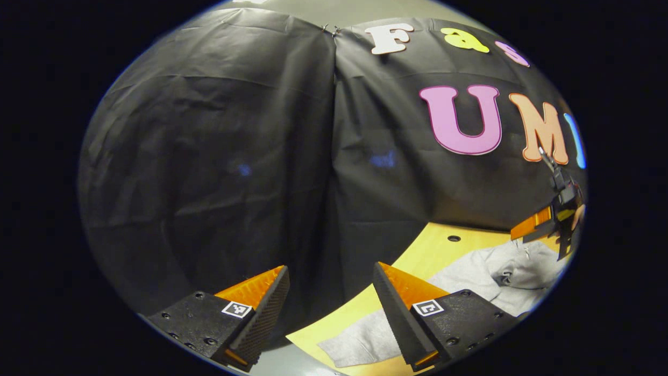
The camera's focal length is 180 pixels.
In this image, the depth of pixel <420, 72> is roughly 50.0 cm.
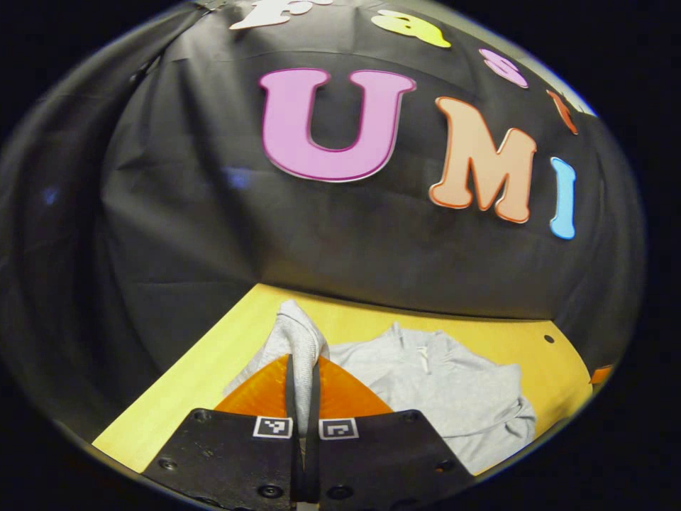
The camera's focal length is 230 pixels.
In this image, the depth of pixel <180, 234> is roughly 44.8 cm.
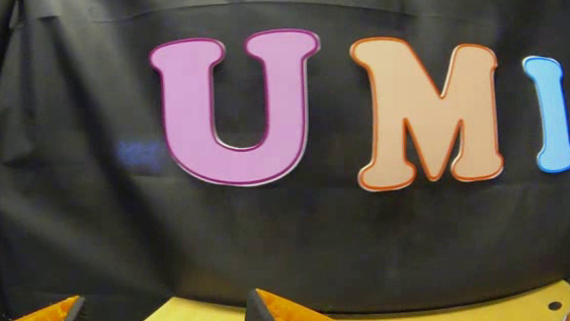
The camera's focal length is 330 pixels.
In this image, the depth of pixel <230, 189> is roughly 60.1 cm.
